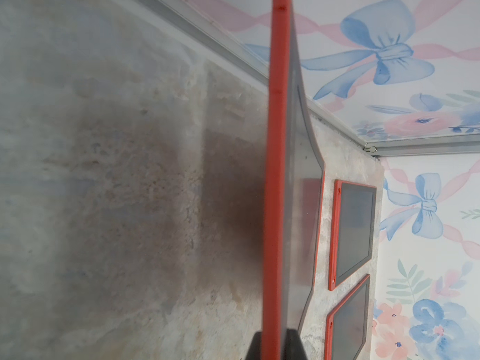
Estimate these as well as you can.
Operator: From where this photo was taken, how far away is the red tablet at (354, 198)? A rough figure will do.
Robot: 379 mm
Operator: Am I to the right of the red tablet at (354, 198), meaning I should slide left?
Robot: no
